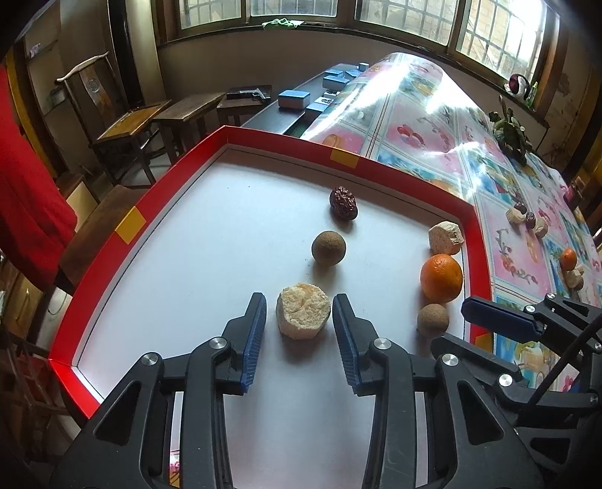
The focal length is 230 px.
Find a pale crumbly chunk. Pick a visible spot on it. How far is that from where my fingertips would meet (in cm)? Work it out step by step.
Where the fingertips would meet: pixel (297, 306), depth ≈ 13.1 cm
Pale crumbly chunk: pixel (301, 306), depth ≈ 11.6 cm
Forward = object depth - fingertip depth = 11.6 - 13.1 = -1.5 cm
Right of the fingertips ≈ 0.2 cm
Down from the fingertips ≈ -0.4 cm
Total distance = √(forward² + right² + down²) = √((-1.5)² + 0.2² + (-0.4)²) = 1.6 cm
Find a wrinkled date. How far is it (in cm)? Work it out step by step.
Pixel: (343, 204)
Opposite edges: (336, 188), (351, 220)
Apparent size = √((351 - 336)² + (220 - 188)²) = 35 px
Actual size ≈ 2.7 cm
Distance from the camera = focal length · actual size / apparent size = 230 · 2.7 / 35 = 17.7 cm
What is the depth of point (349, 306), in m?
0.106
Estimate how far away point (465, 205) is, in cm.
17.3
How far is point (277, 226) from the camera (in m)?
0.169
